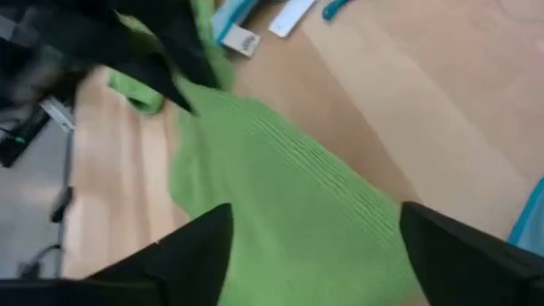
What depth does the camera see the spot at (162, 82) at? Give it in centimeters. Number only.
16.8
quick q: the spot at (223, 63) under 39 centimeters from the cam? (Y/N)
Y
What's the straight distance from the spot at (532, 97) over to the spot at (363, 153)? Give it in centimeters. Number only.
9.3
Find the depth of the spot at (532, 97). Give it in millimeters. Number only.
155
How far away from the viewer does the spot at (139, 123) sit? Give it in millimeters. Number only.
417
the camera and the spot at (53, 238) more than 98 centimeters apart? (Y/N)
N
